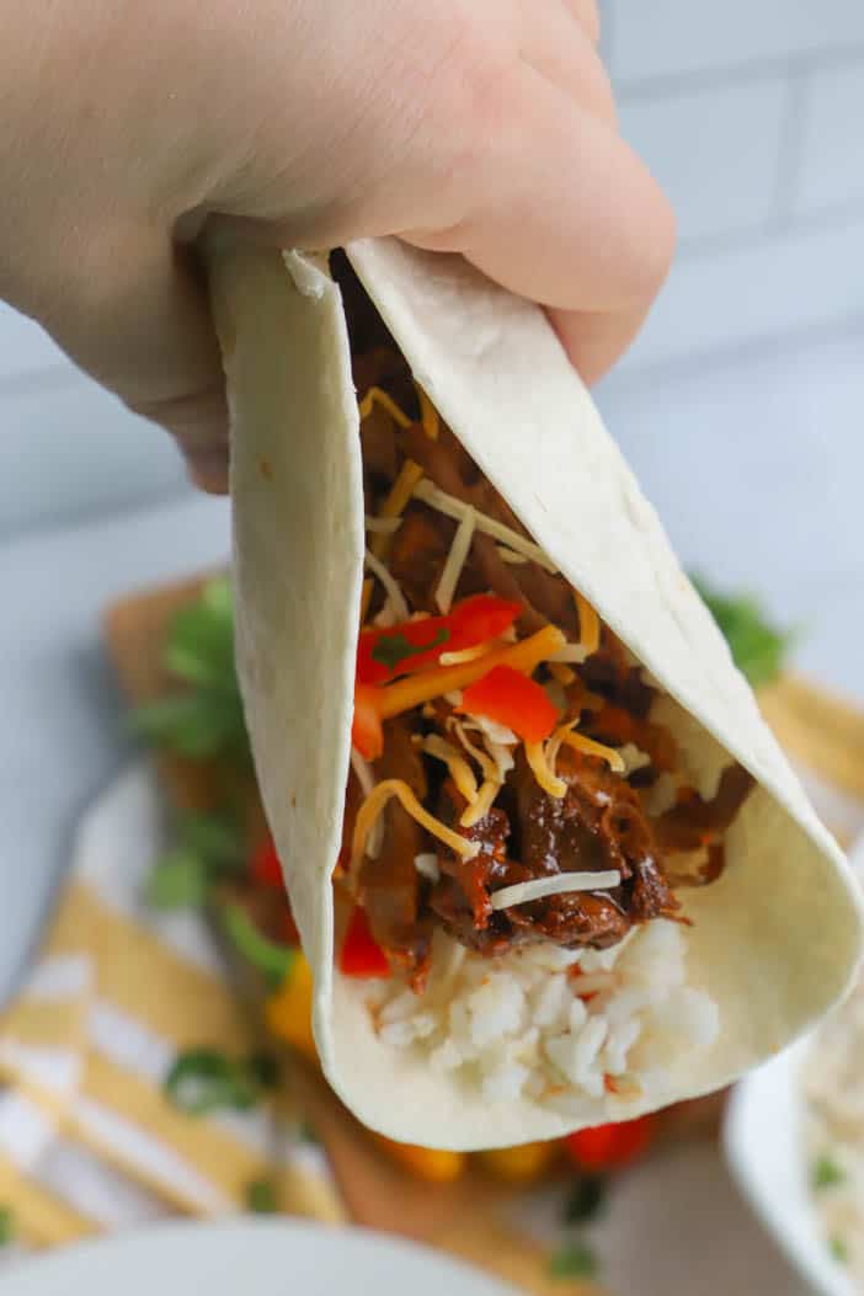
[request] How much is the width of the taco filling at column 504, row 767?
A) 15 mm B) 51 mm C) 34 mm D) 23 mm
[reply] B) 51 mm
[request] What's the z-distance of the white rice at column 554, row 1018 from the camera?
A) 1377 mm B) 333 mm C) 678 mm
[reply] B) 333 mm
